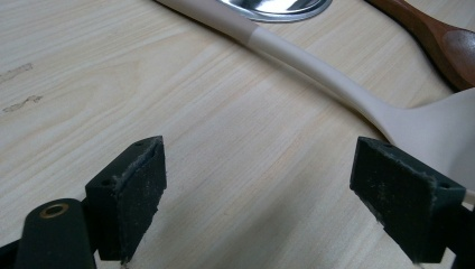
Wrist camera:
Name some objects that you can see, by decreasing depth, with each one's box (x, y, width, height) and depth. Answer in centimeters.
1. brown wooden spoon: [365, 0, 110, 92], 19.0 cm
2. beige ladle: [157, 0, 318, 189], 15.9 cm

